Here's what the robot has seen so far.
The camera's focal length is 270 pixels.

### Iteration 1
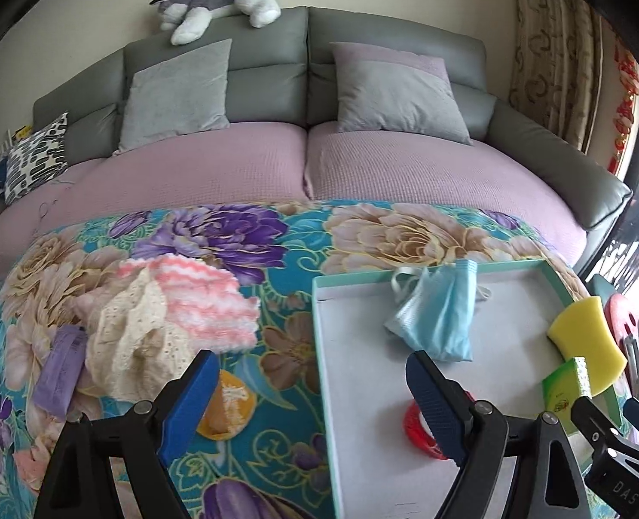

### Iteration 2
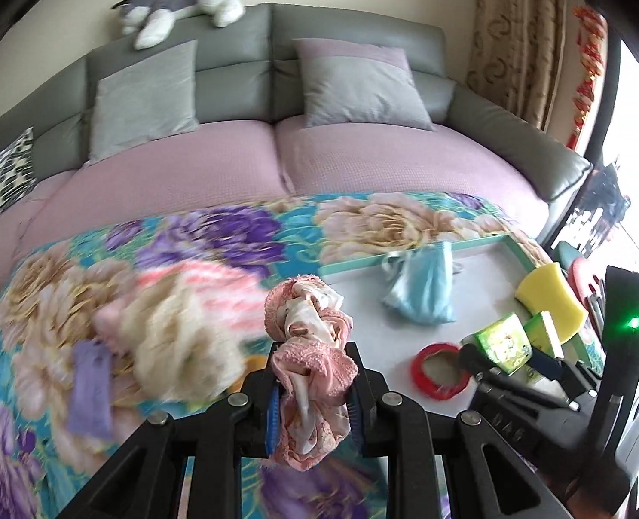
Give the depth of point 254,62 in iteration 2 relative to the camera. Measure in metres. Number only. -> 0.738
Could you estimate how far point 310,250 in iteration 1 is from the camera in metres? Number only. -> 0.287

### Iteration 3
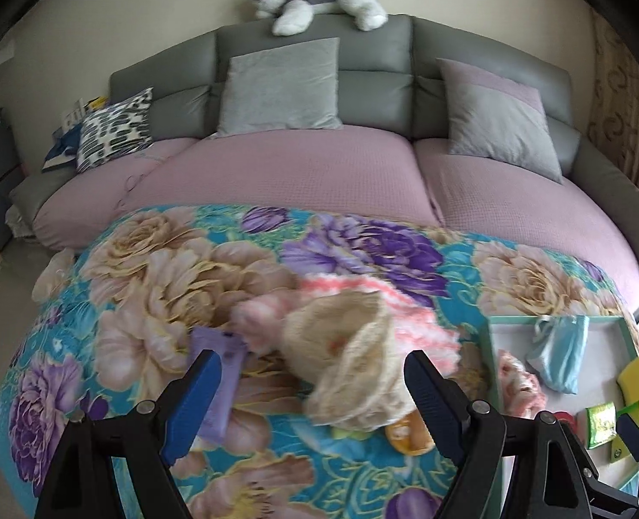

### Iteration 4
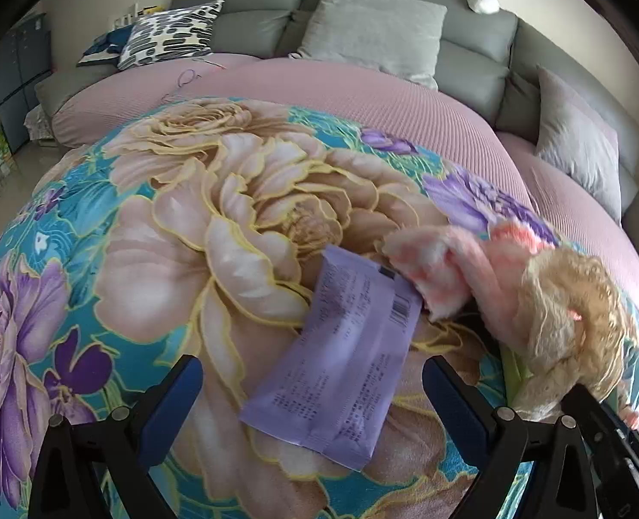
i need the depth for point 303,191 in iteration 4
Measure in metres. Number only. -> 0.194
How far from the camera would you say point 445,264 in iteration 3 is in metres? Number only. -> 0.307

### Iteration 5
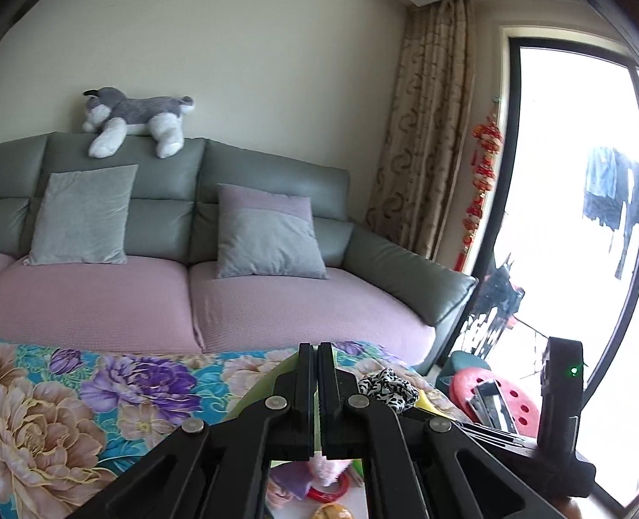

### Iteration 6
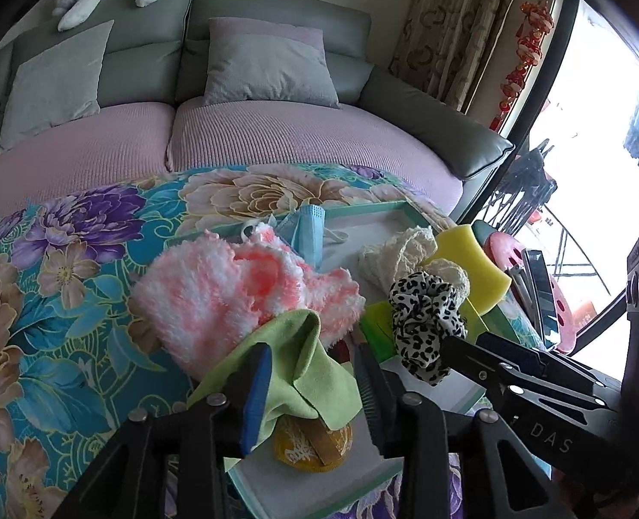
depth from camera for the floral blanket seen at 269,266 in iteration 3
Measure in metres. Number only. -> 0.312
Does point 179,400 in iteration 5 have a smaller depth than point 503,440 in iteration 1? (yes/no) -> No
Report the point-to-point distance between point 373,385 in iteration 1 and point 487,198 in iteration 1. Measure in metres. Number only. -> 0.433
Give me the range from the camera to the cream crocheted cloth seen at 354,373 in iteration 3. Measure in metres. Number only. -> 0.143
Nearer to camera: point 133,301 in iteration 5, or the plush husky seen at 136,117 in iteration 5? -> point 133,301 in iteration 5
